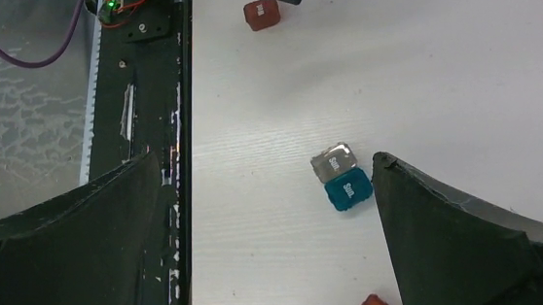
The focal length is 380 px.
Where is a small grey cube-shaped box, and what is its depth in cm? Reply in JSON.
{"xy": [338, 159], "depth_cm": 35.9}
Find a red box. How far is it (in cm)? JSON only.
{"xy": [262, 13], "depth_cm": 43.1}
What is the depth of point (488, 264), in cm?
7.1
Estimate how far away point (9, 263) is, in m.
0.064
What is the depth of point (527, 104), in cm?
35.6
